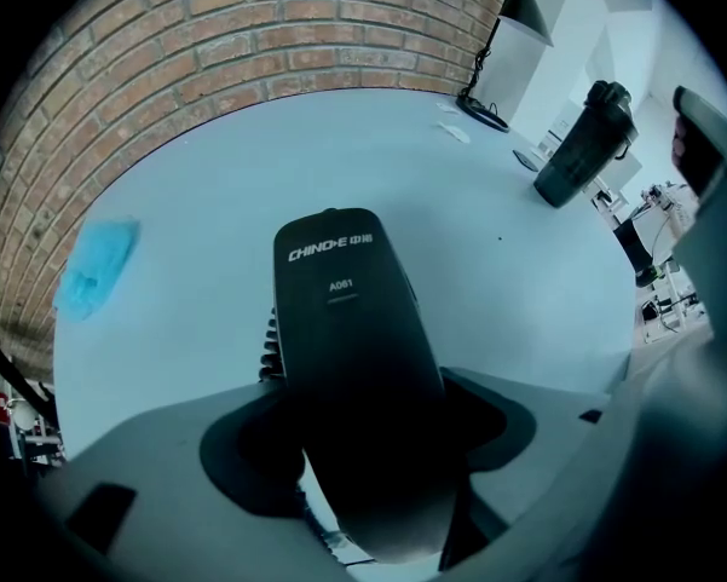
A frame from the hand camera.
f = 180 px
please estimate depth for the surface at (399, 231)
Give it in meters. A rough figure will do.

0.14 m.

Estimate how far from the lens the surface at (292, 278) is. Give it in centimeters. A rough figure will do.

9 cm.

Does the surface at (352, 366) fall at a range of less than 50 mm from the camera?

No.

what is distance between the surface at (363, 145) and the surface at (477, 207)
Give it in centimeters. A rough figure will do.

16 cm.

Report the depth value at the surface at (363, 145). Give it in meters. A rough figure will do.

0.19 m.

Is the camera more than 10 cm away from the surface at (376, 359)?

No.

